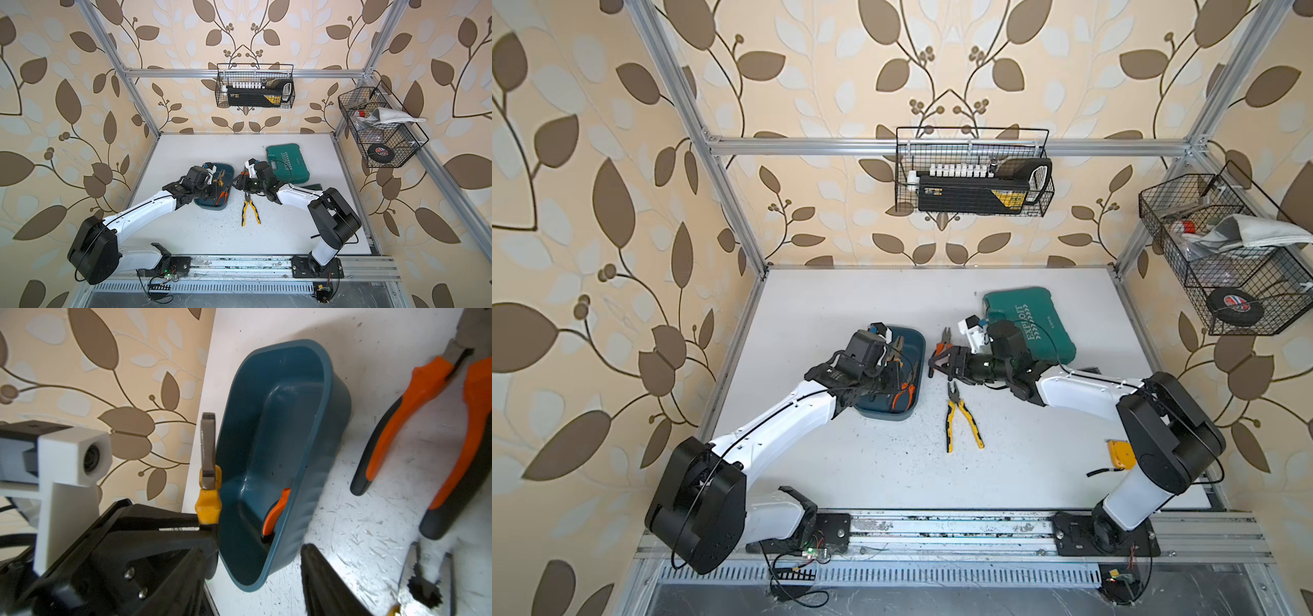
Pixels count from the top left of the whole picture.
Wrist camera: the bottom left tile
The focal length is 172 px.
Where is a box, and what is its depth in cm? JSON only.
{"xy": [293, 414], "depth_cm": 22.6}
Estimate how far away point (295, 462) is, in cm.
21.5
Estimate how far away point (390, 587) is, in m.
0.137
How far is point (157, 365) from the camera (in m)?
0.538
